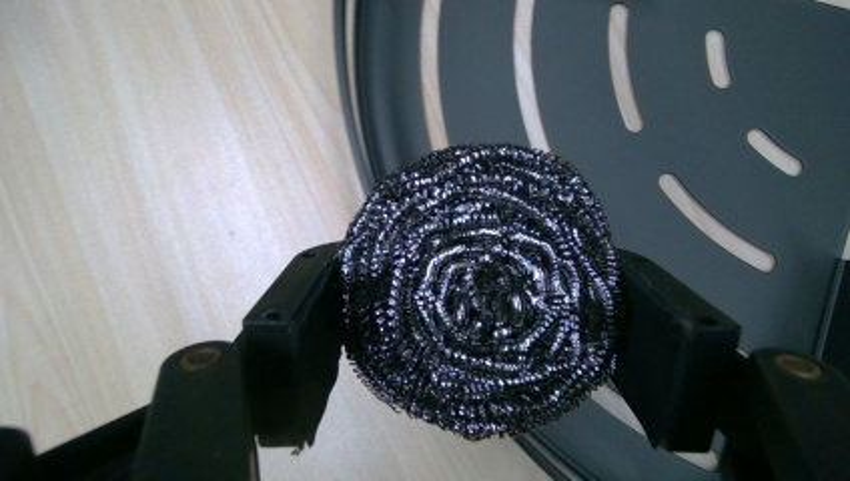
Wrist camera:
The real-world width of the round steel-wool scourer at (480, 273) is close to 0.05 metres.
